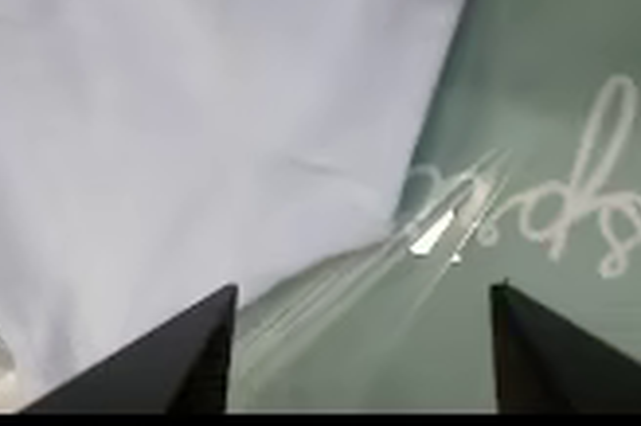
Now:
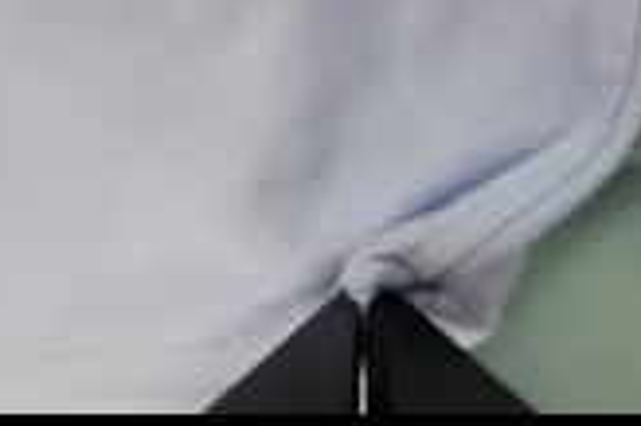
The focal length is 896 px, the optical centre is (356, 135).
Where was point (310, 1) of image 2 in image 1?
out of view
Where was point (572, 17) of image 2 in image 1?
out of view
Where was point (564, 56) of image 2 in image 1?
out of view
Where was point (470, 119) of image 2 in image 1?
out of view
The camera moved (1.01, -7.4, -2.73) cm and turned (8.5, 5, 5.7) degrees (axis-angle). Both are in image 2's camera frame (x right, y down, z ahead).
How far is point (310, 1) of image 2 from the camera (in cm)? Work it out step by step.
Match in image 1: out of view, so can't triangulate
Depth by eye ≈ 16.8 cm
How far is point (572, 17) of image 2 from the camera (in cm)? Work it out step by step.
Match in image 1: out of view, so can't triangulate
Depth by eye ≈ 15.0 cm
